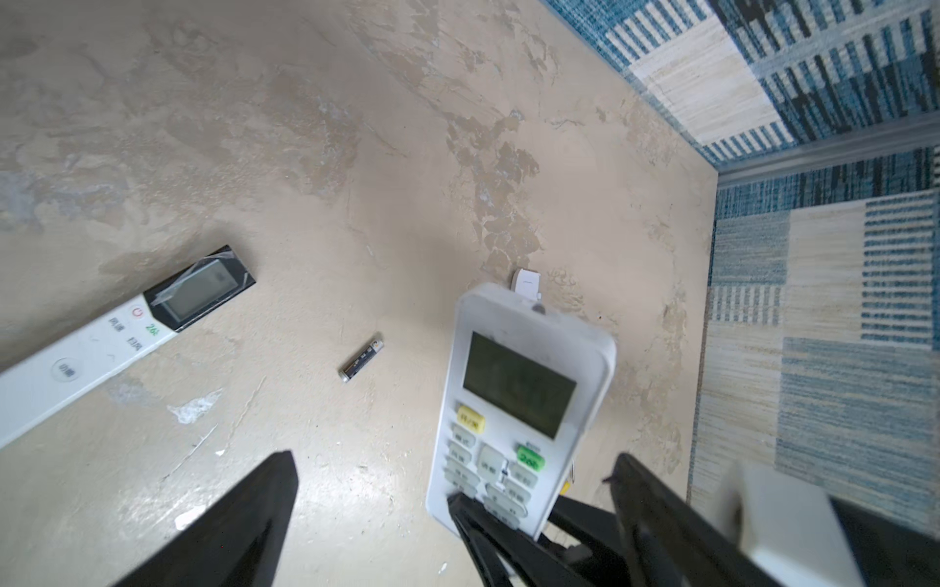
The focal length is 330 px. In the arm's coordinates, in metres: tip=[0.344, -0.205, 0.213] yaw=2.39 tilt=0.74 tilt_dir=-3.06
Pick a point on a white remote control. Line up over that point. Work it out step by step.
White remote control: pixel (520, 407)
Where the gripper would land: (316, 364)
Offset right in the image ≈ 0.034 m
Offset up in the image ≈ 0.011 m, ignoring height (the point only appears below the landing spot because of the viewpoint)
Image right, in the arm's axes = (cos(yaw), sin(yaw)) = (cos(2.39), sin(2.39)) = (-0.731, 0.683)
Image up, in the arm's axes = (-sin(yaw), cos(yaw)) = (-0.683, -0.731)
Move = offset right × image right + offset up × image up = 0.034 × (-0.731, 0.683) + 0.011 × (-0.683, -0.731) = (-0.032, 0.015) m
New position = tip + move = (0.344, -0.205) + (-0.032, 0.015) = (0.312, -0.190) m
Length of the move = √((-0.032)² + 0.015²) = 0.035 m
Lined up before moving (within 0.02 m)? 0.035 ≥ 0.02, so no
